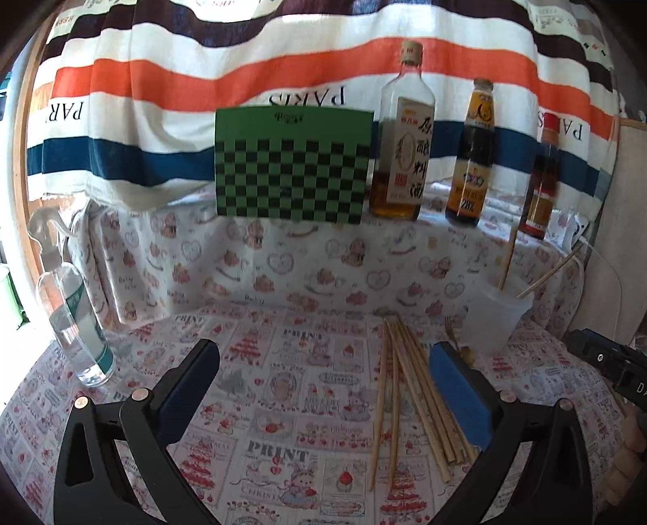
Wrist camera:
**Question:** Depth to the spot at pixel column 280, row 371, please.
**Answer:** The range from the camera to the spot at pixel column 280, row 371 is 0.259 meters.

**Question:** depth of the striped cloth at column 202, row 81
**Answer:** The picture puts the striped cloth at column 202, row 81 at a depth of 0.258 meters.

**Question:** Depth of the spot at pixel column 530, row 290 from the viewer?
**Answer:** The picture puts the spot at pixel column 530, row 290 at a depth of 0.257 meters.

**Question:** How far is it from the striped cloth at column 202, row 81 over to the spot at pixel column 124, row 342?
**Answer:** The segment joining the striped cloth at column 202, row 81 and the spot at pixel column 124, row 342 has a length of 0.398 meters.

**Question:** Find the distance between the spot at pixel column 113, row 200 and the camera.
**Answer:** Seen from the camera, the spot at pixel column 113, row 200 lies at a depth of 0.263 meters.

